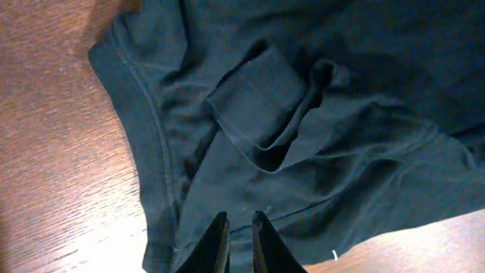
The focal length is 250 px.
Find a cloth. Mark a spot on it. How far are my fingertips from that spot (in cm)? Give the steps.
Where the fingertips would meet: at (241, 224), depth ≈ 9.5 cm
Cloth: at (292, 101), depth ≈ 15.2 cm
Ahead = object depth - fingertip depth = 15.2 - 9.5 = 5.7 cm
Right of the fingertips ≈ 3.1 cm
Down from the fingertips ≈ -5.5 cm
Straight-line distance = √(ahead² + right² + down²) = √(5.7² + 3.1² + (-5.5)²) = 8.5 cm
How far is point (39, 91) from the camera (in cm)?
13.0
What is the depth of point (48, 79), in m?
0.13
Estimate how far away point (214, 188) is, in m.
0.17
